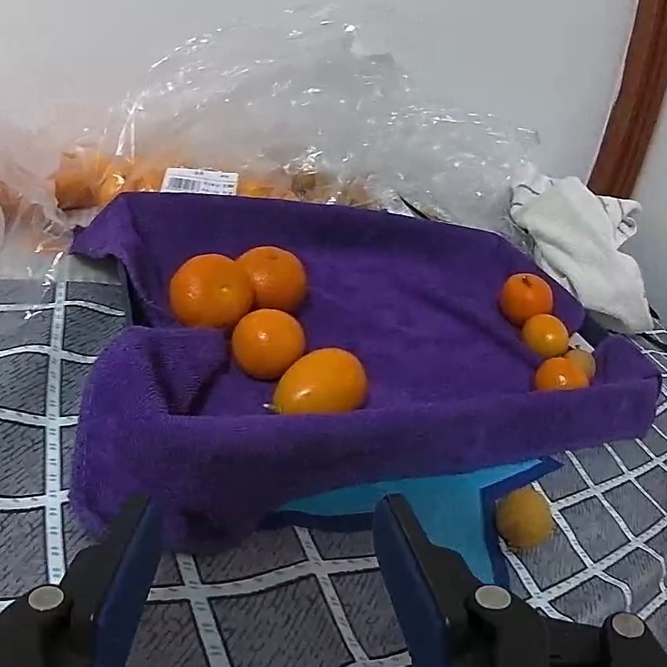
**Question:** If sunlight bounced off a mirror at the yellow fruit located at (522, 514) and landed on the orange located at (208, 291), which way in the frame would the reflected light travel, right or left?
**Answer:** left

**Question:** Would the claim 'the yellow fruit located at (522, 514) sits to the left of the orange located at (208, 291) from the camera's view' be a mistake?
**Answer:** yes

